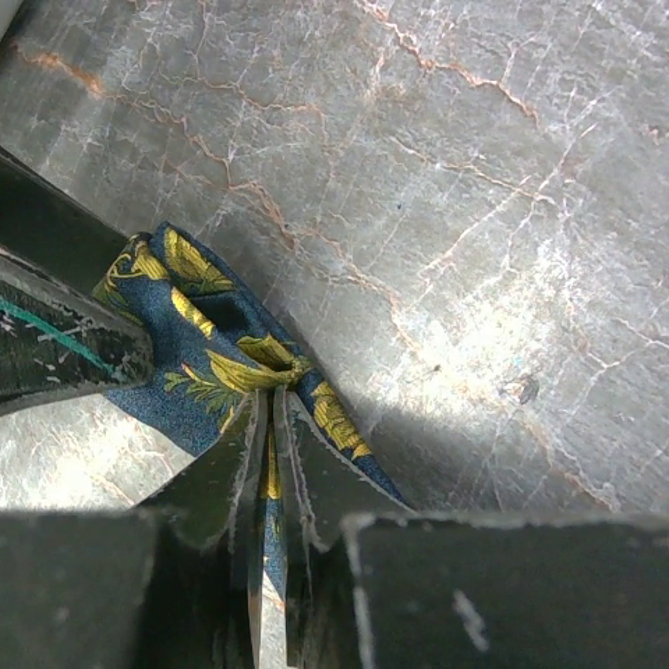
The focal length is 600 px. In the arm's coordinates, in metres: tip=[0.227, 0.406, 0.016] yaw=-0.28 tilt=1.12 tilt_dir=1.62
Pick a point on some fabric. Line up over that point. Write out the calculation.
Fabric: at (226, 349)
Spot straight below the gripper: (292, 404)
Gap right in the picture ≈ -0.003 m
Gap up in the picture ≈ 0.013 m
Picture right, in the arm's axes = (cos(yaw), sin(yaw)) = (cos(-0.28), sin(-0.28)) = (0.961, -0.276)
Picture up, in the arm's axes = (-sin(yaw), cos(yaw)) = (0.276, 0.961)
Move = gap right × picture right + gap up × picture up = -0.003 × (0.961, -0.276) + 0.013 × (0.276, 0.961) = (0.001, 0.013) m
New position = tip + move = (0.227, 0.406) + (0.001, 0.013) = (0.228, 0.419) m
Length of the move = √(0.001² + 0.013²) = 0.013 m
Lined up to begin with (within 0.02 m)? 0.013 < 0.02, so yes
